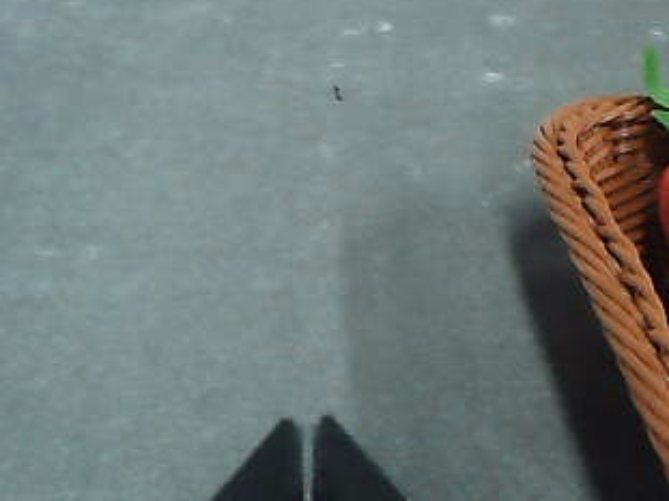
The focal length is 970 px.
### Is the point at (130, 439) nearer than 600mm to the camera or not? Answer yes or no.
yes

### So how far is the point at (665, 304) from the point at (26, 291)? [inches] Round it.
roughly 9in

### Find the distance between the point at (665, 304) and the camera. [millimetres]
Estimated at 295mm.

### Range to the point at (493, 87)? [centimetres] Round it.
Depth: 48cm.

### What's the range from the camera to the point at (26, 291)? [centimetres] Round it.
35cm, roughly.

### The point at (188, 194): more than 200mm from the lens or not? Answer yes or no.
yes

